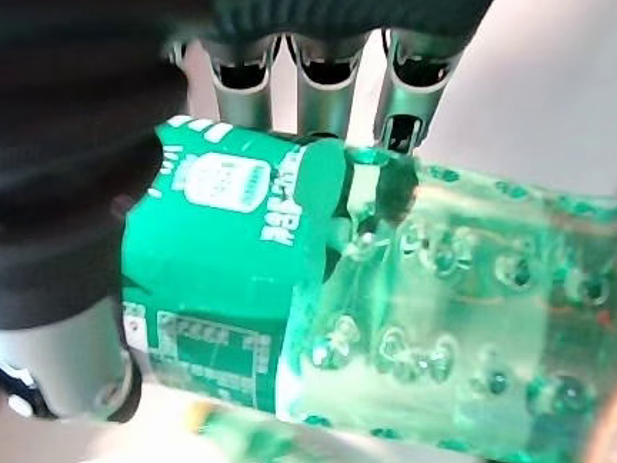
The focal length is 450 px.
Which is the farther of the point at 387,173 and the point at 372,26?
the point at 387,173

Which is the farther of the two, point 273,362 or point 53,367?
point 273,362

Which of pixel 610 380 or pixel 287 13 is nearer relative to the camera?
pixel 287 13

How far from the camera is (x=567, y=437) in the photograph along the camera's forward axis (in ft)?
0.372

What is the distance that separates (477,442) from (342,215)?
6.9 cm

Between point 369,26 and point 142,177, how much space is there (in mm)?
48

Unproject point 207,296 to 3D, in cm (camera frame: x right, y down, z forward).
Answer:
(-2.6, 1.7, 11.3)

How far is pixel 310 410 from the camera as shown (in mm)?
117

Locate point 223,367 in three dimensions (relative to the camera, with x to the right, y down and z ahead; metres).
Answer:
(-0.022, 0.036, 0.113)

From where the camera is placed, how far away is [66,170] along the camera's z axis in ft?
0.183

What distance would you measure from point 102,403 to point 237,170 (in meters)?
0.066

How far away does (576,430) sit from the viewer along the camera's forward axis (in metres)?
0.113

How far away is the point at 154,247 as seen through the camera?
0.111 m

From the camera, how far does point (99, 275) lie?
0.070 meters

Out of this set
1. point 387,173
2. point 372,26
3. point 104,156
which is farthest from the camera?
point 387,173

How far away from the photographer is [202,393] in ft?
0.392

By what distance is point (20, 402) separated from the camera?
0.083 meters

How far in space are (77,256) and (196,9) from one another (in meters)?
0.038

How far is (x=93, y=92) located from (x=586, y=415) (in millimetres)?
125

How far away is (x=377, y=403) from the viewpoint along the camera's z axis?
119 mm

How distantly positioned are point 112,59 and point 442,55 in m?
0.088

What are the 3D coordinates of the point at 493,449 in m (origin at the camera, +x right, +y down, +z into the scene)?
(0.047, 0.056, 0.119)

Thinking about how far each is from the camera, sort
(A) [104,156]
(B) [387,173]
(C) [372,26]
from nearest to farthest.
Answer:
(A) [104,156] < (C) [372,26] < (B) [387,173]
